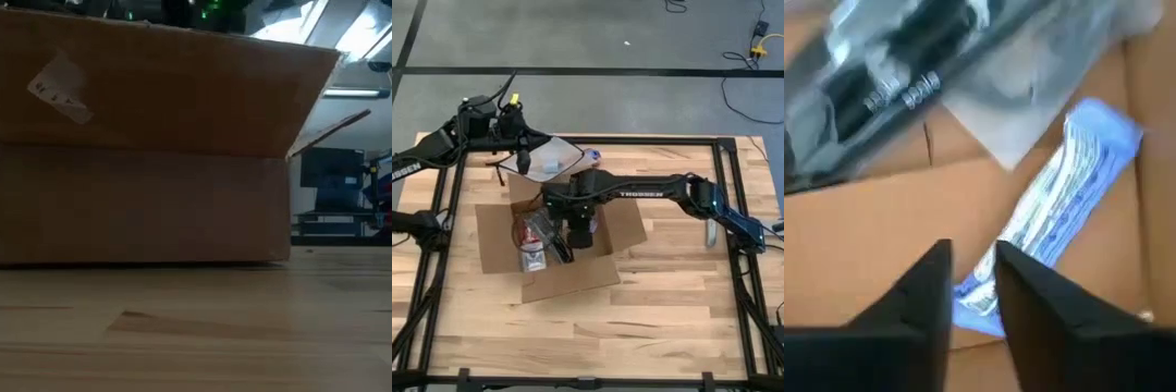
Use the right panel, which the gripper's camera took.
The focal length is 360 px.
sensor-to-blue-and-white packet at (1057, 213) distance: 0.180 m
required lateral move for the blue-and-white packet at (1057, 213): right
